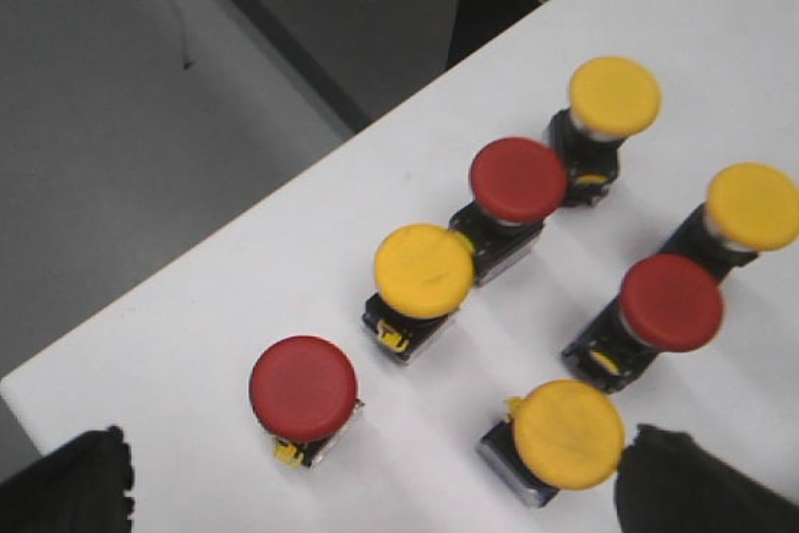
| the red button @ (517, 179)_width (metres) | 0.037 |
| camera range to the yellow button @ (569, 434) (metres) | 0.248 |
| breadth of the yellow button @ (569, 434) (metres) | 0.038 |
